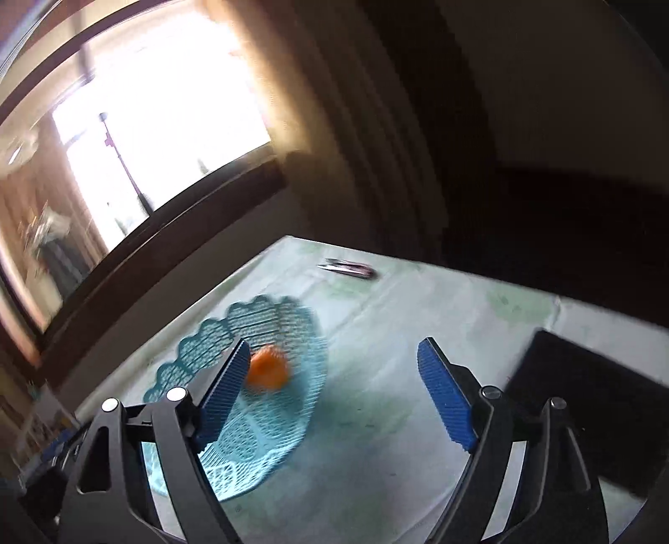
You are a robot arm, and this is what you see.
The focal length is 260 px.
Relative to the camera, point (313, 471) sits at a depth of six inches.
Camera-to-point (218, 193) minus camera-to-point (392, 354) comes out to twenty inches.
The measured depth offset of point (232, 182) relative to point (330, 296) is sixteen inches.
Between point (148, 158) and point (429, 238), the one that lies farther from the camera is point (429, 238).
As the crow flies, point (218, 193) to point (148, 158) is twelve inches.
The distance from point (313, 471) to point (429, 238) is forty inches.
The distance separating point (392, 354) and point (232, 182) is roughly twenty-eight inches.
